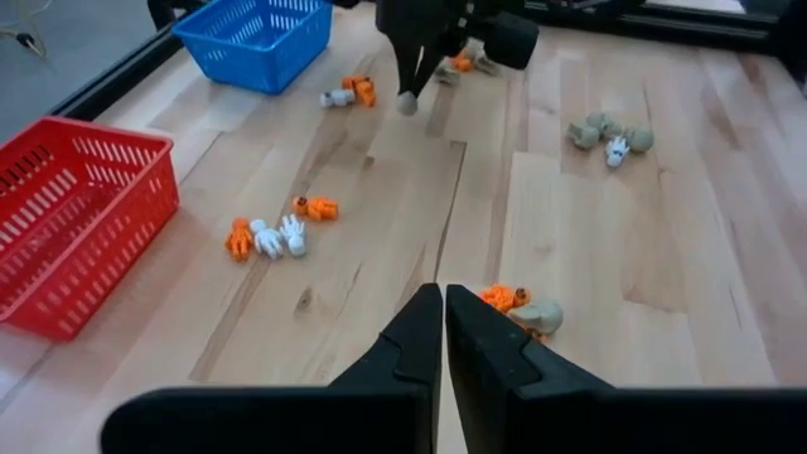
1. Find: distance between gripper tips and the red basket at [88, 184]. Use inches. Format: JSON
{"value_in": 14.1}
